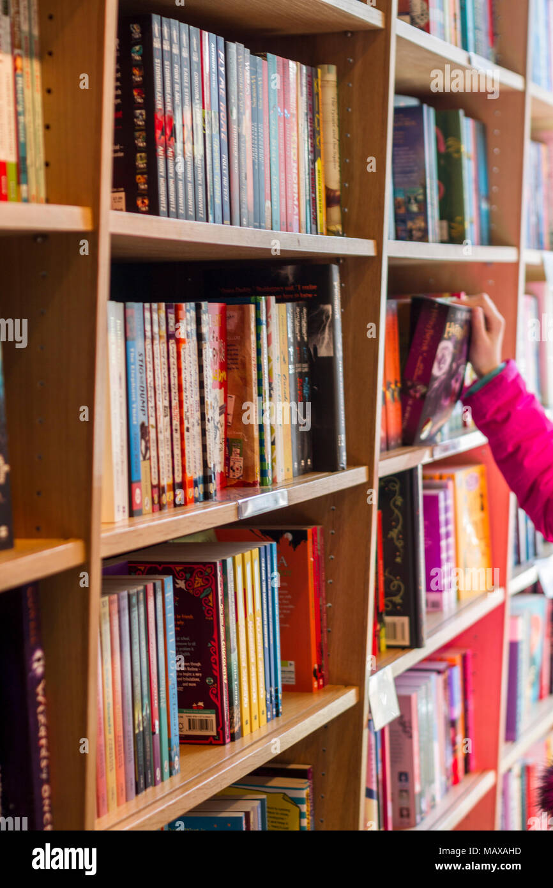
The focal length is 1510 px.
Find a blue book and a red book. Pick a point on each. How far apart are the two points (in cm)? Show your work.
Blue book: pixel (132, 412), depth ~ 139.5 cm
Red book: pixel (116, 696), depth ~ 138.2 cm
Difference across the image ~ 26.1 cm
Depth difference = 139.5 - 138.2 = 1.3 cm
Total distance = sqrt(difference across the image**2 + depth difference**2) = sqrt(26.1**2 + 1.3**2) = 26.1 cm
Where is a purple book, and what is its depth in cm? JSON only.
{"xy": [433, 367], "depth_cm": 195.2}
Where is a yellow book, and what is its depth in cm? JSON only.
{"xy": [108, 701], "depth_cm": 137.0}
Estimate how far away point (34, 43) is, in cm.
126.2
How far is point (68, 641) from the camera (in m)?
1.273
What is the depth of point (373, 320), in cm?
177.4
